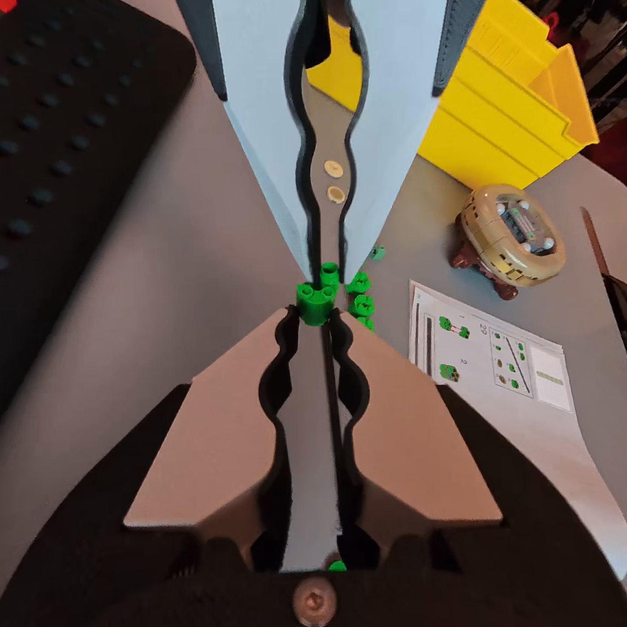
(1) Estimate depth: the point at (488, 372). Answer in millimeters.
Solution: ~295 mm
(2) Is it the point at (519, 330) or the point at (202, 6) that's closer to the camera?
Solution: the point at (202, 6)
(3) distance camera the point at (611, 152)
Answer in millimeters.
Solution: ~2705 mm
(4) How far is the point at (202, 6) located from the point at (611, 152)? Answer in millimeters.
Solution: ~3525 mm
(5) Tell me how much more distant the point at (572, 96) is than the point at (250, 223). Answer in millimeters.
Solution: ~141 mm
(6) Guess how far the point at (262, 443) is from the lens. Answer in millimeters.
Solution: ~76 mm
